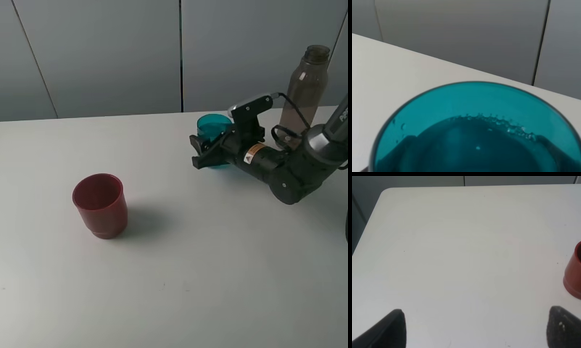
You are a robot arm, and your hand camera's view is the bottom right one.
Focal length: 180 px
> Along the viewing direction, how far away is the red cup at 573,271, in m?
0.339 meters
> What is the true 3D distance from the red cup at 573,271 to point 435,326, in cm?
28.6 centimeters
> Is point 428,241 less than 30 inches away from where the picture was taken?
Yep
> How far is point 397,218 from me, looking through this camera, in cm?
55.7 centimeters
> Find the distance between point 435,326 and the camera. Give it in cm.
34.7 centimeters
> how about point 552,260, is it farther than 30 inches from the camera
Nope
